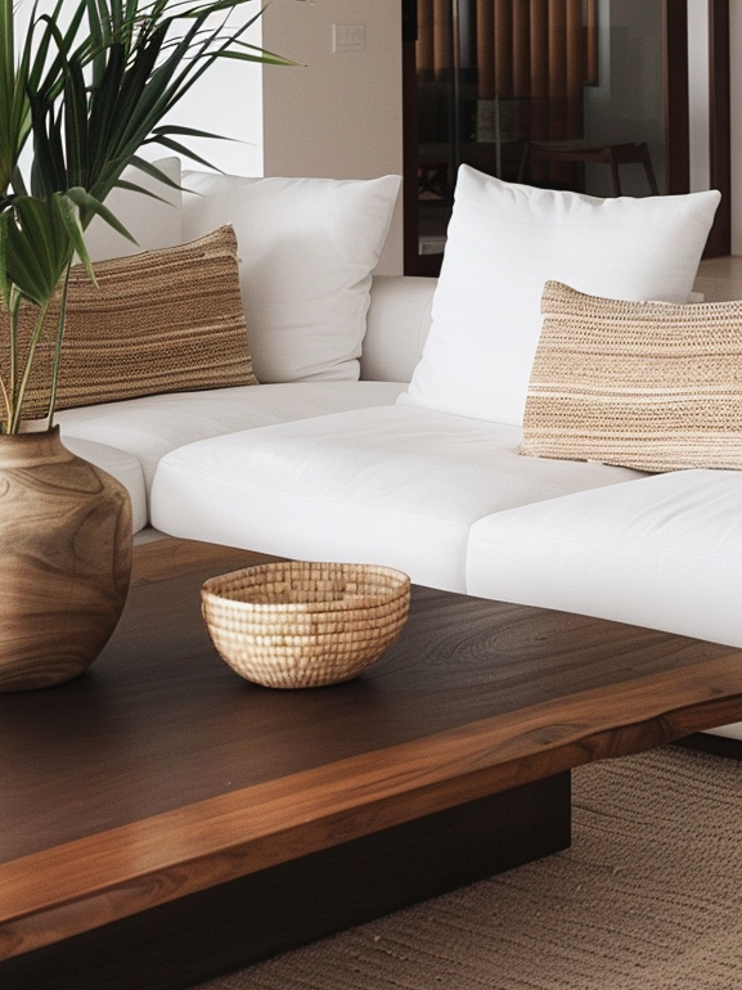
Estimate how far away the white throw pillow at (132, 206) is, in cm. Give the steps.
Opposite edges: (177, 157), (93, 261)
Real size: about 30.1 cm
Size in pixels = sqrt((177 - 93)^2 + (261 - 157)^2) = 134 px
Focal length: about 1990 px
Depth = focal length * real size / size in pixels = 1990 * 30.1 / 134 = 447.0 cm
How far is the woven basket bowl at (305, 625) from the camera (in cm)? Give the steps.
Opposite edges: (202, 614), (408, 614)
Real size: about 24.3 cm
Size in pixels = 408 - 202 = 206 px
Depth = focal length * real size / size in pixels = 1990 * 24.3 / 206 = 234.7 cm
